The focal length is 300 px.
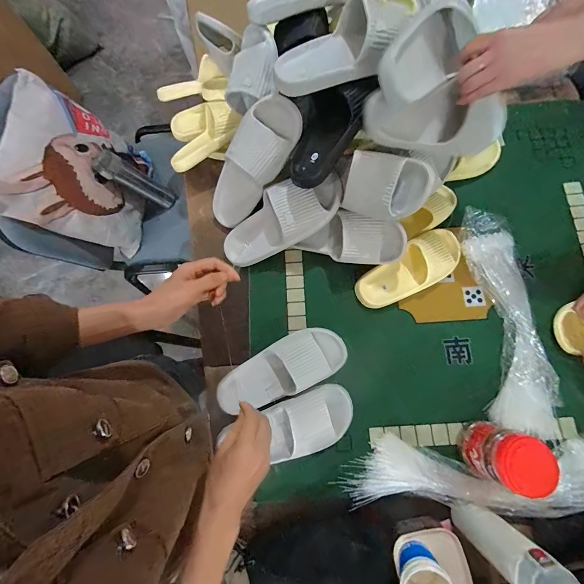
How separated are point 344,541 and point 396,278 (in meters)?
0.502

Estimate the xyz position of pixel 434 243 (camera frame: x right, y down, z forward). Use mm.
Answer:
(311, -106, 657)

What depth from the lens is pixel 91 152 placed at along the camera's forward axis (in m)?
0.828

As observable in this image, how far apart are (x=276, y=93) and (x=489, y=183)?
27.04 inches

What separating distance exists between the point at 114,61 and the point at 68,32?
0.263 m

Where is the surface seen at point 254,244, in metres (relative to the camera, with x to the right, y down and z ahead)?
(-0.084, -0.106, 0.667)

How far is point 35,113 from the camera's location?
72.5 cm

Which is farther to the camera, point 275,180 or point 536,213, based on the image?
point 536,213

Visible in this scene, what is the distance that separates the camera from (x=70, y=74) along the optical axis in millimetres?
1964

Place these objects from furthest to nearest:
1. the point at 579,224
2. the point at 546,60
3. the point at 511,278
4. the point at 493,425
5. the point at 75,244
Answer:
the point at 75,244 > the point at 579,224 > the point at 511,278 > the point at 493,425 > the point at 546,60

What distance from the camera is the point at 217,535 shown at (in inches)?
13.48

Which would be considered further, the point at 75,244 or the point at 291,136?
the point at 75,244

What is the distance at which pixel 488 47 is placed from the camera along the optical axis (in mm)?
430

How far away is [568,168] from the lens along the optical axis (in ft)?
2.517

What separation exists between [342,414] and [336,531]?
19.7 centimetres

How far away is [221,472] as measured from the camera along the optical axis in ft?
1.212

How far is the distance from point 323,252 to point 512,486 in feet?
1.679

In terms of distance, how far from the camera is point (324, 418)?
0.578 m

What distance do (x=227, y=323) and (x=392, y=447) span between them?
0.417 metres

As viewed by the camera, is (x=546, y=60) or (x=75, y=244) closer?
(x=546, y=60)

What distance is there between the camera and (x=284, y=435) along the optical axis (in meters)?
0.582

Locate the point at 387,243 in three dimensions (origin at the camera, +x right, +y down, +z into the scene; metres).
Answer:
(0.202, -0.104, 0.637)

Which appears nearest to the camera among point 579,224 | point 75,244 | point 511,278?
point 511,278
